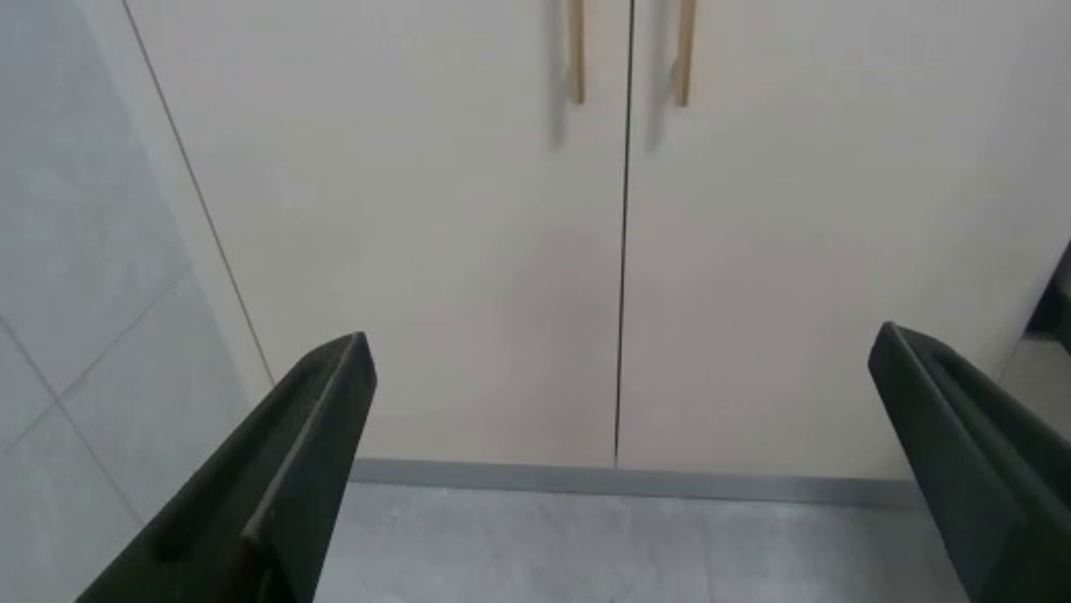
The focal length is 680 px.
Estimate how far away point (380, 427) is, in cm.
84.5
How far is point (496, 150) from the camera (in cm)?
59.9
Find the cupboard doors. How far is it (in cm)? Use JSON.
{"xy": [612, 208], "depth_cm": 63.3}
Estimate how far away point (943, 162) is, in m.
0.58
